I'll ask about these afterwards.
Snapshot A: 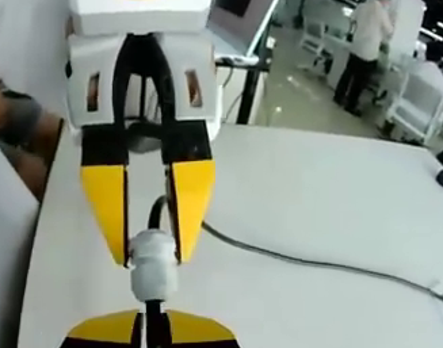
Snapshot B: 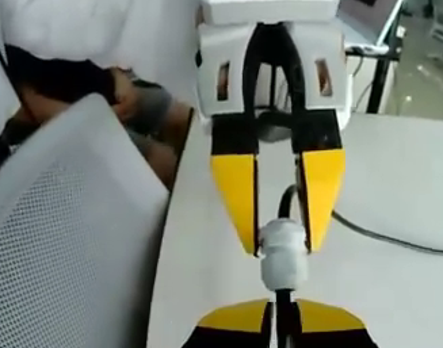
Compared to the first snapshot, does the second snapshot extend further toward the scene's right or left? left
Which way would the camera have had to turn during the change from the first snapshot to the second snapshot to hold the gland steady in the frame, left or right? right
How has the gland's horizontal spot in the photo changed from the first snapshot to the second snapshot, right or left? right
